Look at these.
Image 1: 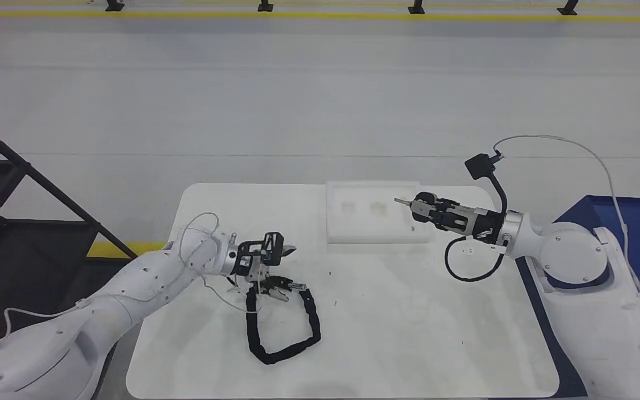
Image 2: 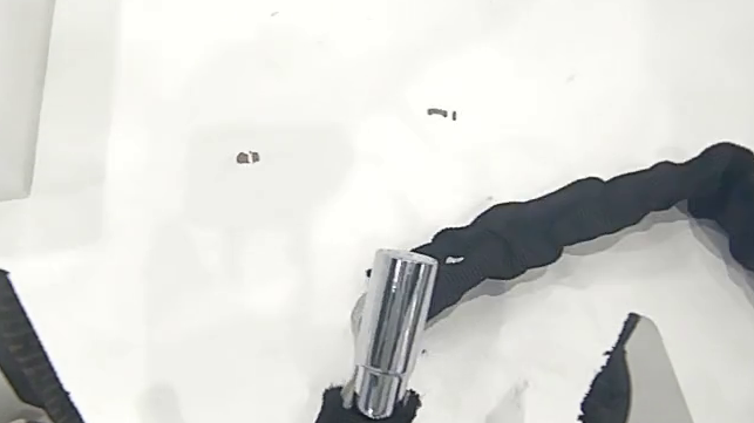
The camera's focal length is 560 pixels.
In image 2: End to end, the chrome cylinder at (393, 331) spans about 5 cm.
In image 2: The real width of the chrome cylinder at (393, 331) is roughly 2 cm.
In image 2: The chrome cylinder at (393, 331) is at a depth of 16 cm.
